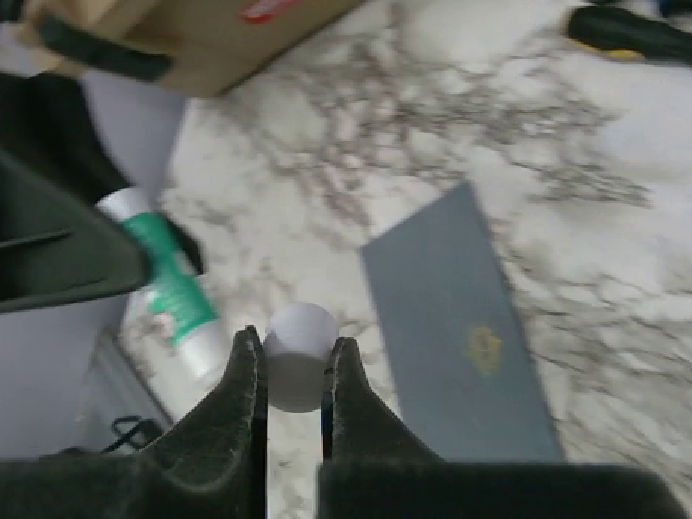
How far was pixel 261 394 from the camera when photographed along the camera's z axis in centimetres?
10.5

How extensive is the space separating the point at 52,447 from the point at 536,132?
0.805 metres

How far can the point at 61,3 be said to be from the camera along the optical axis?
45.7cm

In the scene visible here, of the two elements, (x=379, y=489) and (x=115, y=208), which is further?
(x=115, y=208)

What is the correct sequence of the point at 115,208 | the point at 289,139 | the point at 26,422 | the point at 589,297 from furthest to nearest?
the point at 26,422, the point at 289,139, the point at 589,297, the point at 115,208

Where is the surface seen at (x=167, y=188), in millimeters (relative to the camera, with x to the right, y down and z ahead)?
(-220, -87, 728)

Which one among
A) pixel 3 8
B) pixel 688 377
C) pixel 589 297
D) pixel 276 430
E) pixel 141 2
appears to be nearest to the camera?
pixel 276 430

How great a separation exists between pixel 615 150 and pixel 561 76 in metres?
0.062

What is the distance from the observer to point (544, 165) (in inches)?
14.49

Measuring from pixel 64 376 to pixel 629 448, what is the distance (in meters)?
0.743

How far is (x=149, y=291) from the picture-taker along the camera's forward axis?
199 mm

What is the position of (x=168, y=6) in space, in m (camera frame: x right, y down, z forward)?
(-0.141, -0.202, 0.472)

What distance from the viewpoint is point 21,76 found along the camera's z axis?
0.821 ft

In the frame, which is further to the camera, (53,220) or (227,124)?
(227,124)

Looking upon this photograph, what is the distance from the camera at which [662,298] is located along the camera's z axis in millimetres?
310

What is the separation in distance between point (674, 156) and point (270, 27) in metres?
0.354

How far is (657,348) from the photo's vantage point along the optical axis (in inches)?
12.11

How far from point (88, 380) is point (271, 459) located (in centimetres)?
82.5

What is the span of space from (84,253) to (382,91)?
328mm

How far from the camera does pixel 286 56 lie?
580mm

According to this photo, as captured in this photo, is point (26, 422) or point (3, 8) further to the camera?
point (26, 422)

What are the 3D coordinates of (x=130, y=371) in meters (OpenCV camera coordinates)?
(-0.270, 0.141, 0.737)

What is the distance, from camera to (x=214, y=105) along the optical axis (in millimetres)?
670
